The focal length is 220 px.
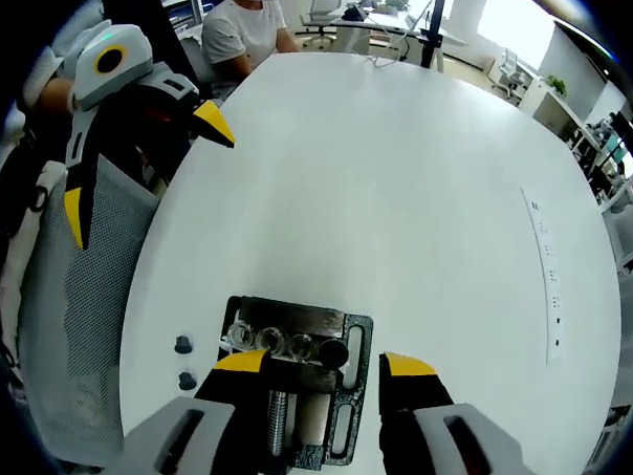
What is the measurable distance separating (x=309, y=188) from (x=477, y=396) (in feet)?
1.021

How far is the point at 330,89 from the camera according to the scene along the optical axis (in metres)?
0.367

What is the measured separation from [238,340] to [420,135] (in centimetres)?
36.4

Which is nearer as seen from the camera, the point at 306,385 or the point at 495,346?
the point at 306,385

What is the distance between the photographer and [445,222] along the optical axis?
234 mm

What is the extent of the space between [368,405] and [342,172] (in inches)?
10.15

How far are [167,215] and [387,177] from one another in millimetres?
294

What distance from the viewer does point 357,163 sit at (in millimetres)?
274

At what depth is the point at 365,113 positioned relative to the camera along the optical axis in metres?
0.326

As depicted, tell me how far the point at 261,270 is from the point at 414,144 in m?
0.278

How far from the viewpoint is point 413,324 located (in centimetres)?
18.7

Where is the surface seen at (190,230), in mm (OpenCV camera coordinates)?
(-154, -10, 240)

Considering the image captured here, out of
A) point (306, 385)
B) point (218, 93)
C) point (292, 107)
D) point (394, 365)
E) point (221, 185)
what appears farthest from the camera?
point (218, 93)

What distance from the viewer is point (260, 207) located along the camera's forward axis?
24.9 cm

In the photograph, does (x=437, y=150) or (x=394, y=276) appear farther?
(x=437, y=150)

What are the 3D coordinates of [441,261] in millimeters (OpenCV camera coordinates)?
(136, 25, 213)

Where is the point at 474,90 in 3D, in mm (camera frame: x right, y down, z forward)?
(467, -449, 429)

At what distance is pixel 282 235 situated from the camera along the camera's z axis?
23.2 centimetres

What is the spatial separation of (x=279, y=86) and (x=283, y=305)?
431 mm

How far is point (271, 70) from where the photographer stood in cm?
43.0

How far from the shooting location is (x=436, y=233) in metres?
0.228

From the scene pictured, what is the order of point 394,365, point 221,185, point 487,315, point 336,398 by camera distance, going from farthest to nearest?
1. point 221,185
2. point 487,315
3. point 336,398
4. point 394,365

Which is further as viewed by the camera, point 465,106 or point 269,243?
point 465,106
